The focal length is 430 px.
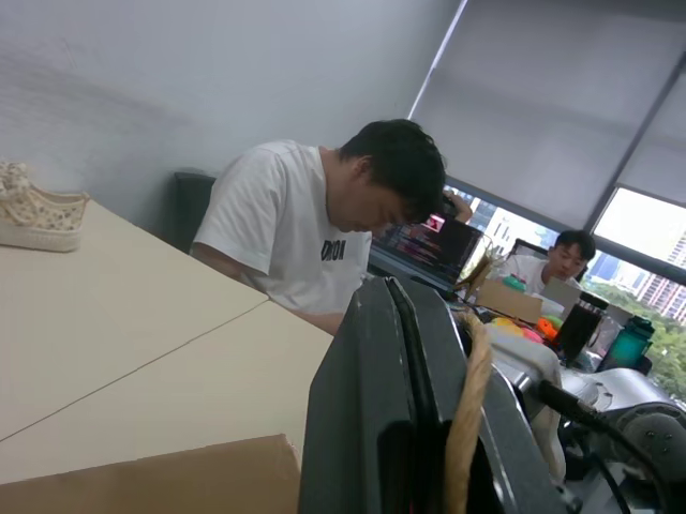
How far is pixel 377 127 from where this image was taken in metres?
0.875

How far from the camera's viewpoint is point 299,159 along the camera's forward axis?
3.029 ft

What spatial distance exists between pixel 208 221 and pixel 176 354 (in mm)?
446

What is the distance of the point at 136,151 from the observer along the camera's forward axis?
0.913 metres

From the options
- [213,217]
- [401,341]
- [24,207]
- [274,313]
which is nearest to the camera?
[401,341]

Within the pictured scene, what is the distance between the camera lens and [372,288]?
8.2 centimetres

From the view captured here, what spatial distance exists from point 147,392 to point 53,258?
26.8 cm

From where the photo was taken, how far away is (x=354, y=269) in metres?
1.105

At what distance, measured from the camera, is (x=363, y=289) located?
0.272ft

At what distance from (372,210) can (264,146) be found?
281 millimetres

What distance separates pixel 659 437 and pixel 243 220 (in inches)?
28.76

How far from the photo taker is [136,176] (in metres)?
0.942

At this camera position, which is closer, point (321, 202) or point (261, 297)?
point (261, 297)

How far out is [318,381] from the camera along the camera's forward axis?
3.56 inches

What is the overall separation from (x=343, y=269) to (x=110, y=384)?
0.740 meters

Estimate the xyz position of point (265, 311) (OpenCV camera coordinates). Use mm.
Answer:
(-119, 85, 649)

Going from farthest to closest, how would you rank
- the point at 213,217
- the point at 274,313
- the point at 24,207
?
the point at 213,217 > the point at 274,313 > the point at 24,207

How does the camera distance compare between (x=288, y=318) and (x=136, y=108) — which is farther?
(x=136, y=108)

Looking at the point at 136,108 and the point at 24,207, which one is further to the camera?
the point at 136,108

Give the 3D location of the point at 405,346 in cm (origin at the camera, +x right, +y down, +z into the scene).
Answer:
(1.0, 1.5, 6.8)

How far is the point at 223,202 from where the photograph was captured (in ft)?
2.824

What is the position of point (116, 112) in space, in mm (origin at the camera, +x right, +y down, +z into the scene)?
(-444, -281, 820)

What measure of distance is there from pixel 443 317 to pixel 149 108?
98.4 centimetres
